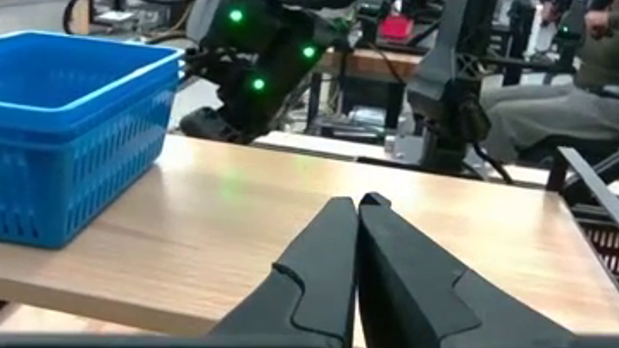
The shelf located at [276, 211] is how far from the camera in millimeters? About 314 mm.
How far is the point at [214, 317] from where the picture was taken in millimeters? About 228 mm.
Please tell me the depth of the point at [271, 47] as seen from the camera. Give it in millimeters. About 527 mm.
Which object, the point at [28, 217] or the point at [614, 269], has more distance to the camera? The point at [614, 269].
